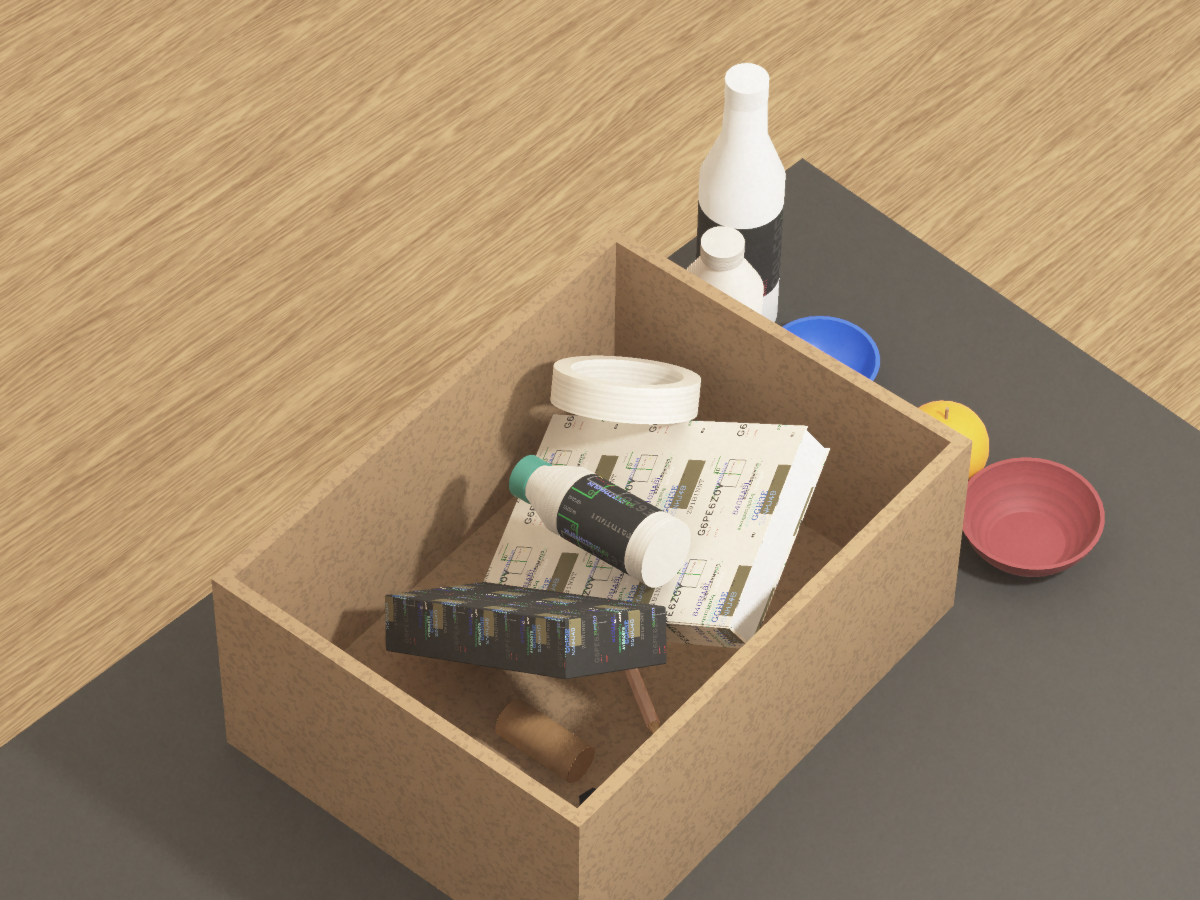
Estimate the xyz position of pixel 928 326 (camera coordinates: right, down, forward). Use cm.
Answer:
(23.6, -8.9, 300.6)

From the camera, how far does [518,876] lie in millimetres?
2595

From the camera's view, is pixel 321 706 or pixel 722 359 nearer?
pixel 321 706

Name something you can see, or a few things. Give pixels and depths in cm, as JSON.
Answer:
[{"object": "bottle", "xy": [603, 519], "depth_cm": 269.1}, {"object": "box", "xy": [526, 629], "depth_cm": 264.0}]

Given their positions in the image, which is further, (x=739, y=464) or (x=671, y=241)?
(x=671, y=241)

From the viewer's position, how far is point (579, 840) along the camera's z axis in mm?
2515

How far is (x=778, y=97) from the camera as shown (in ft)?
14.59

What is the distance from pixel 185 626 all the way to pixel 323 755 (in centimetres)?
19.4

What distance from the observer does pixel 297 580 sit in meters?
2.70

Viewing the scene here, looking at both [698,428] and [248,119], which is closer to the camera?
[698,428]

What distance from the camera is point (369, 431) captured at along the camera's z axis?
4.13m

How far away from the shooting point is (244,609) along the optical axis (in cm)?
262.3

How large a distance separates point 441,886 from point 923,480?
1.325 ft

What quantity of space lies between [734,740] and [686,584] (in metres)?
0.12

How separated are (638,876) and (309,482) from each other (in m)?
1.52

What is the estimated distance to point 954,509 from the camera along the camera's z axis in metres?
2.75

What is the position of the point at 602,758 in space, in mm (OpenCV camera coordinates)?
(2, 203, 2746)

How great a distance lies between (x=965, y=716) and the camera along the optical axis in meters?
2.77
